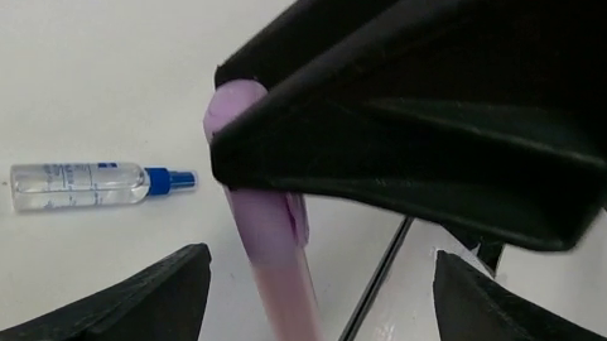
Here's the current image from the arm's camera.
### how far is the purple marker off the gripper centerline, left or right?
0.010m to the left

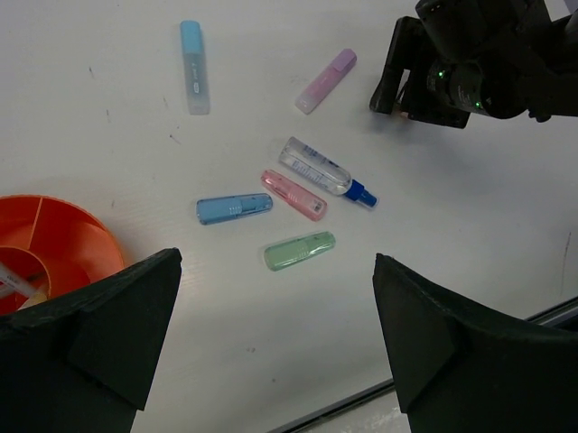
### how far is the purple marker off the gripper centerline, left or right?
0.045m to the right

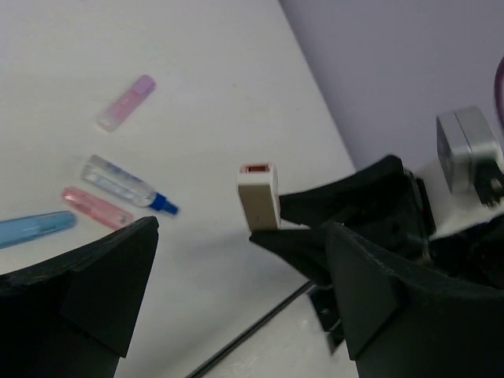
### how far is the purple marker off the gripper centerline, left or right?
0.178m to the left

